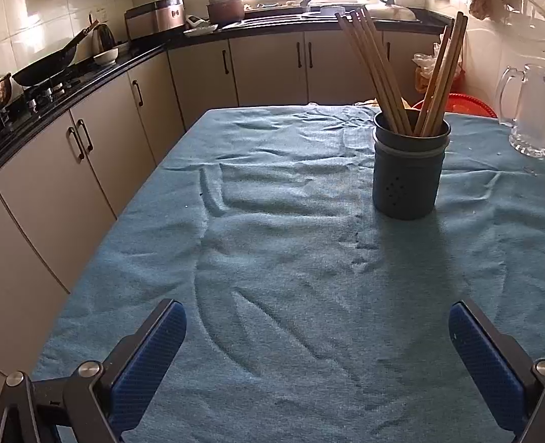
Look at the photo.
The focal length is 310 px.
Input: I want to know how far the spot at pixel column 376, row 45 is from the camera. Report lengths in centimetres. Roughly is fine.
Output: 27 cm
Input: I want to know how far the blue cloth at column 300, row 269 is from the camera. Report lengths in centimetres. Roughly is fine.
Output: 29 cm
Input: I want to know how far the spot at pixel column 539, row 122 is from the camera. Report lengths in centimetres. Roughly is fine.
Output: 36 cm
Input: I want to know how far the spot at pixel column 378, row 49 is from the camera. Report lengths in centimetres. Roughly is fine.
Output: 28 cm
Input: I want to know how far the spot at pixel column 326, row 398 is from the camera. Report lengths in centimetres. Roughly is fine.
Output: 20 cm
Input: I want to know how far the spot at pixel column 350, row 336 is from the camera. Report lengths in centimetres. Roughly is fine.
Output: 24 cm
